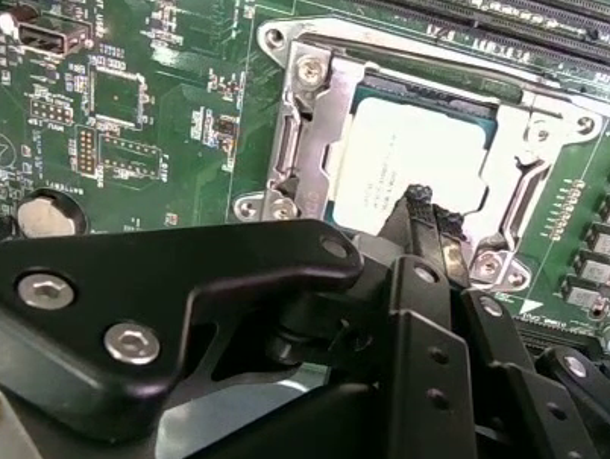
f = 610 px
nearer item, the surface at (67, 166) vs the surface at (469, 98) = surface at (469, 98)
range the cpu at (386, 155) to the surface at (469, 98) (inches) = 1.1
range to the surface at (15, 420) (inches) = 2.8
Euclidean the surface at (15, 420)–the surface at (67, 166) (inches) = 6.0
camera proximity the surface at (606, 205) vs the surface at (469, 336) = surface at (469, 336)
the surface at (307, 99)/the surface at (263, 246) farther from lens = surface at (307, 99)
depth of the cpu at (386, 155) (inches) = 7.1
